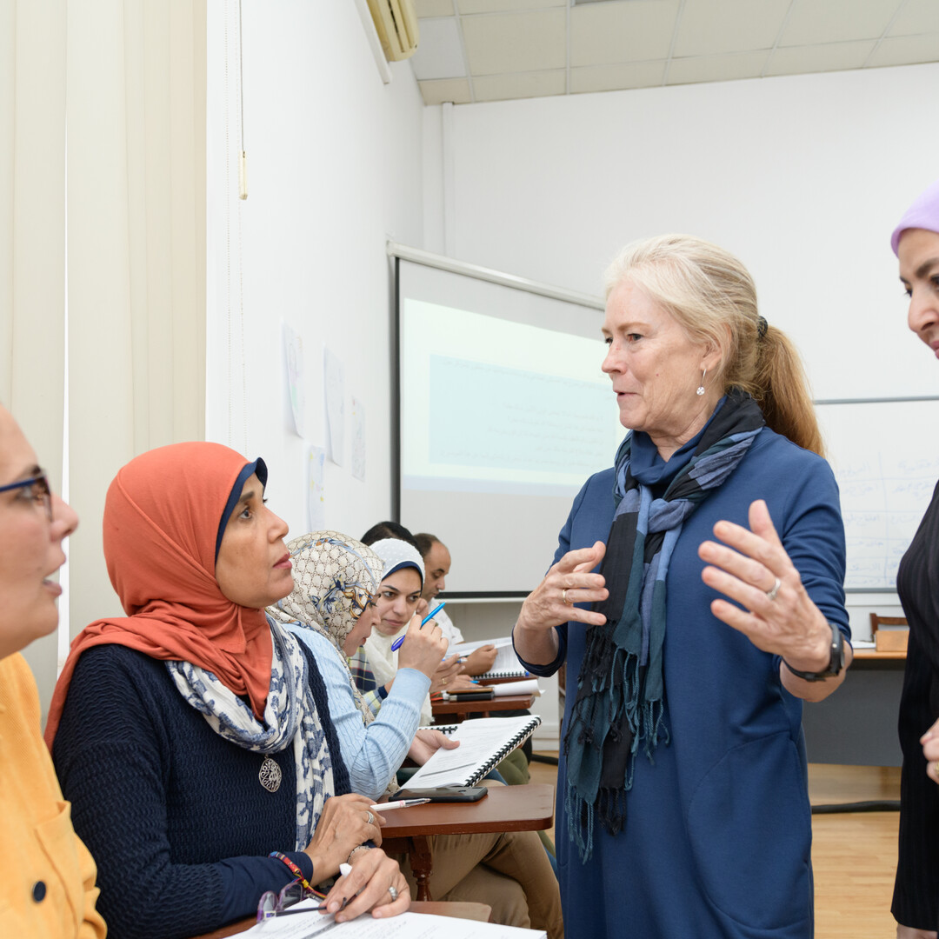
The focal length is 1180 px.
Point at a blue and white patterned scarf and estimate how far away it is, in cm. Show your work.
Location: (273, 725)
Opposite edges: (184, 661), (330, 796)
Apparent size = sqrt((330 - 184)^2 + (796 - 661)^2) = 199 px
Physical size ≈ 25.0 cm
Depth = focal length * physical size / apparent size = 1180 * 25.0 / 199 = 148.2 cm
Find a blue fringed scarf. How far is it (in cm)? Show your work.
Location: (638, 624)
Opposite edges: (582, 861), (729, 395)
Apparent size = sqrt((729 - 582)^2 + (861 - 395)^2) = 489 px
Physical size ≈ 58.0 cm
Depth = focal length * physical size / apparent size = 1180 * 58.0 / 489 = 140.0 cm
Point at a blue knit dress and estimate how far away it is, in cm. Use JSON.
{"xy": [709, 815], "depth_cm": 129.4}
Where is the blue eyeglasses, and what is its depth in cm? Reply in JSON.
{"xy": [31, 483], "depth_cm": 96.0}
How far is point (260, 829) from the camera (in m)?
1.39
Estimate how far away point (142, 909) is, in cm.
119.9
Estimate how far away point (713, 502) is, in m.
1.39
